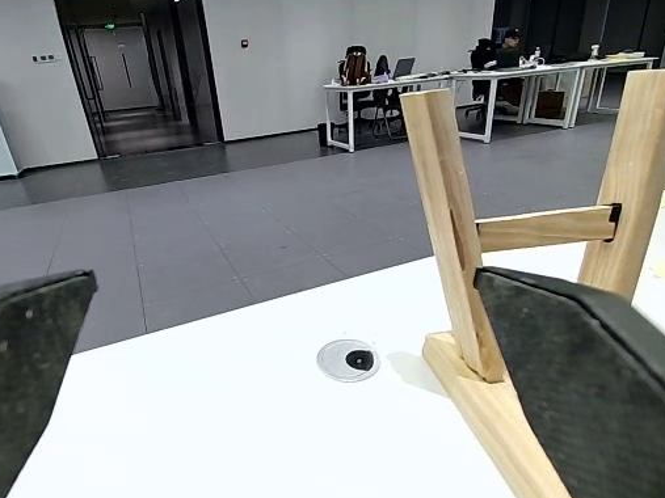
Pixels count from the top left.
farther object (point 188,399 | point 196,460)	Point 188,399.
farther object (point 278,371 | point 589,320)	Point 278,371.
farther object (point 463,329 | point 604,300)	Point 463,329.
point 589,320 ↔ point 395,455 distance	0.272 meters.
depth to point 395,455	0.294 meters.
